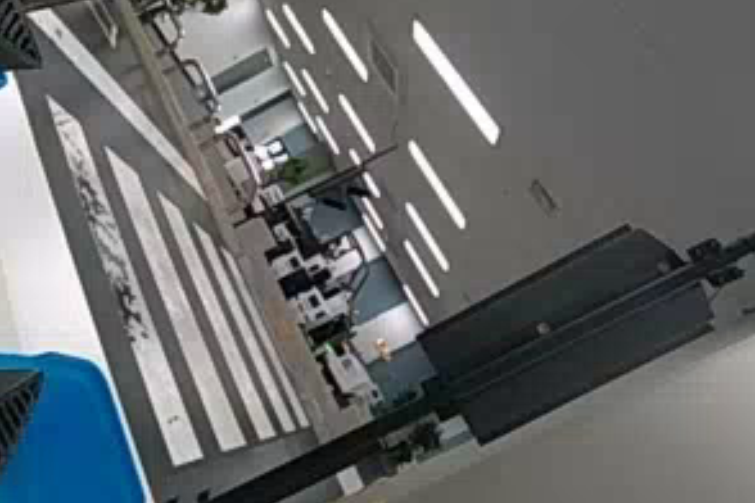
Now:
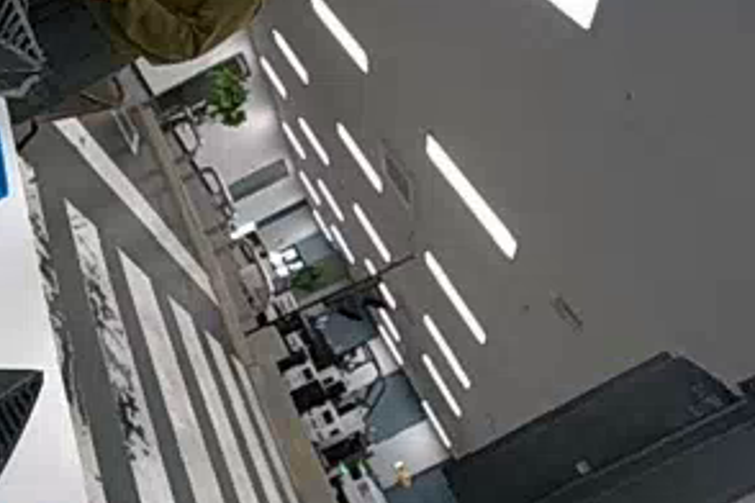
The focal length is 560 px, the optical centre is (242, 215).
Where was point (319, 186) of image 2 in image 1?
[304, 75]
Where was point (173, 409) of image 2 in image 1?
[167, 296]
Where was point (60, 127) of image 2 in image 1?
[35, 19]
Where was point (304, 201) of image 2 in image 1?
[288, 92]
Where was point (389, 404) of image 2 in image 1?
[371, 288]
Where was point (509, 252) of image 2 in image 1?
[492, 139]
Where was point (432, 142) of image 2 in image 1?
[419, 27]
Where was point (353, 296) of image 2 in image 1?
[337, 186]
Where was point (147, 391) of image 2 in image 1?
[141, 280]
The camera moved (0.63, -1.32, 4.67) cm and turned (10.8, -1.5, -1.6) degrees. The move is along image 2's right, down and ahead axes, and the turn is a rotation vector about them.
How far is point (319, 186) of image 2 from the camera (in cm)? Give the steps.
Same point in image 1: (304, 75)
Lens distortion: small
With the camera's turn undone = (304, 75) rotated by (-10.8, 1.5, 1.6) degrees = (319, 185)
Parallax in y = 185 - 186 = -1 px, too small to triangulate
Depth ≈ 850.8 cm
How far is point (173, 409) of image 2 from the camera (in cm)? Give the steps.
Same point in image 1: (167, 296)
Lens distortion: small
With the camera's turn undone = (167, 296) rotated by (-10.8, 1.5, 1.6) degrees = (175, 406)
Parallax in y = 406 - 409 = -3 px, too small to triangulate
Depth ≈ 345.1 cm
